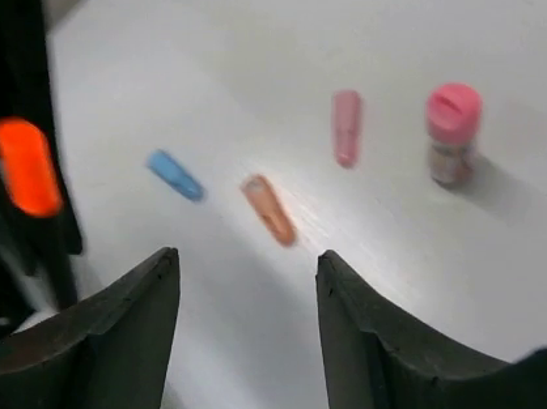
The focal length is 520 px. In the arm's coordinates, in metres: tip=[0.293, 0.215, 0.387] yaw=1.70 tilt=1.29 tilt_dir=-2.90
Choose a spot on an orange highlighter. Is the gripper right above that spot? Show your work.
Orange highlighter: pixel (262, 197)
Where the gripper would land: (403, 363)
Offset right in the image ≈ -0.128 m
Offset up in the image ≈ 0.170 m
Image right, in the arm's axes = (cos(yaw), sin(yaw)) = (cos(1.70), sin(1.70)) = (-0.129, 0.992)
Image up, in the arm's axes = (-sin(yaw), cos(yaw)) = (-0.992, -0.129)
Move = offset right × image right + offset up × image up = -0.128 × (-0.129, 0.992) + 0.170 × (-0.992, -0.129) = (-0.152, -0.149) m
Target = tip + move = (0.293, 0.215) + (-0.152, -0.149) = (0.141, 0.066) m
Distance to move = √((-0.152)² + (-0.149)²) = 0.213 m
Lined up (within 0.02 m)? 0.213 ≥ 0.02, so no
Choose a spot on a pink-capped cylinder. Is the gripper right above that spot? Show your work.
Pink-capped cylinder: pixel (454, 105)
Where the gripper would land: (403, 363)
Offset right in the image ≈ 0.071 m
Offset up in the image ≈ 0.175 m
Image right, in the arm's axes = (cos(yaw), sin(yaw)) = (cos(1.70), sin(1.70)) = (-0.129, 0.992)
Image up, in the arm's axes = (-sin(yaw), cos(yaw)) = (-0.992, -0.129)
Move = offset right × image right + offset up × image up = 0.071 × (-0.129, 0.992) + 0.175 × (-0.992, -0.129) = (-0.183, 0.048) m
Target = tip + move = (0.293, 0.215) + (-0.183, 0.048) = (0.110, 0.263) m
Distance to move = √((-0.183)² + 0.048²) = 0.189 m
Lined up (within 0.02 m)? 0.189 ≥ 0.02, so no
